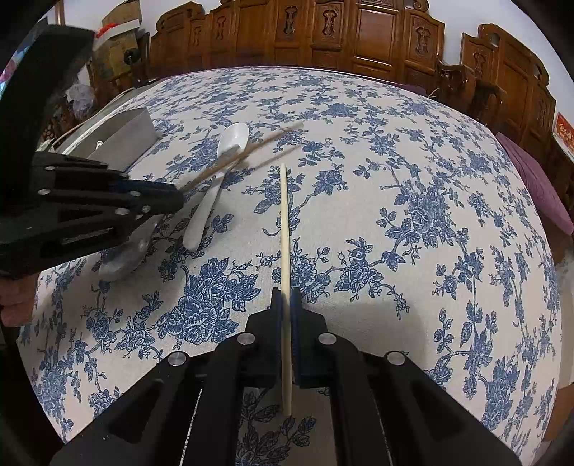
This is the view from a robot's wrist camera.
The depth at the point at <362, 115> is 0.271 m.
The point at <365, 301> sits 0.127 m from the camera.
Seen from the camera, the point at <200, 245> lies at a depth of 0.155 m.
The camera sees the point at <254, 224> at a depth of 0.163 m.
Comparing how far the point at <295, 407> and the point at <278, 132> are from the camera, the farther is the point at <278, 132>.
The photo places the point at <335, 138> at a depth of 0.230 m.
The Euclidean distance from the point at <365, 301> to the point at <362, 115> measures 0.270 m.
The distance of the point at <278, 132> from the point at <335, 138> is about 0.067 m.
